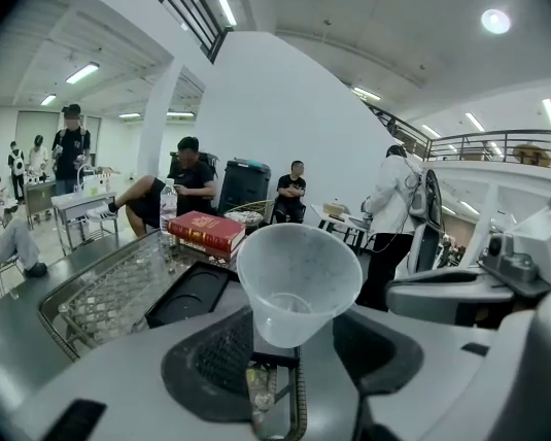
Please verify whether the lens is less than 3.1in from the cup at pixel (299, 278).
no

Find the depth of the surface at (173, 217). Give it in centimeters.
That's 59.8cm.

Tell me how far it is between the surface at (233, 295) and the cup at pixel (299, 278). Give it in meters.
About 0.340m.

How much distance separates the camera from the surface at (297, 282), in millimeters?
107mm.

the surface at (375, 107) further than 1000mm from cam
yes

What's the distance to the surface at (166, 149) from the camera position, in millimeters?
The depth is 3918mm.

